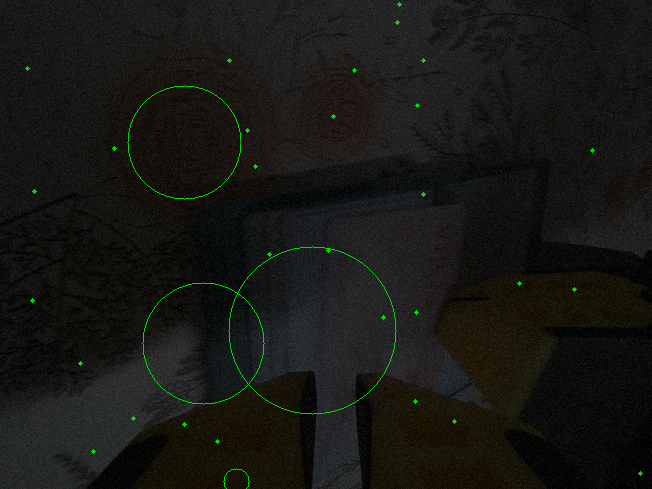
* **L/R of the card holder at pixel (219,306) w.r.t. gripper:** Left.
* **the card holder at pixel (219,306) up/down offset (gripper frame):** 1.2 cm up.
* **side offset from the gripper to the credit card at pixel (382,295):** 1.5 cm to the right.
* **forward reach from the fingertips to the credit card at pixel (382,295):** 3.8 cm.
